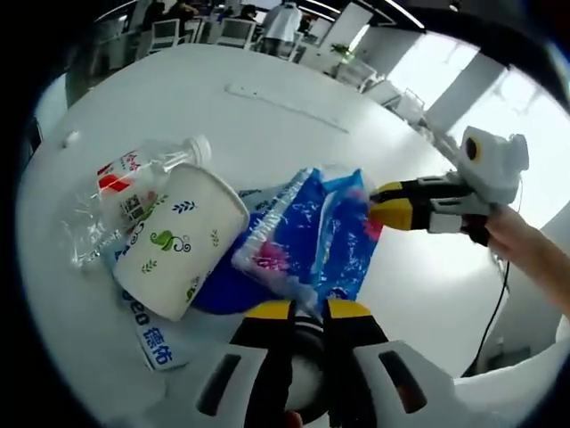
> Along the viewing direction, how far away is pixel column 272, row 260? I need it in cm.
13.7 cm
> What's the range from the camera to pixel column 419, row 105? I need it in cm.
161.6 cm
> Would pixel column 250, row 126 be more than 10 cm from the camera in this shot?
Yes
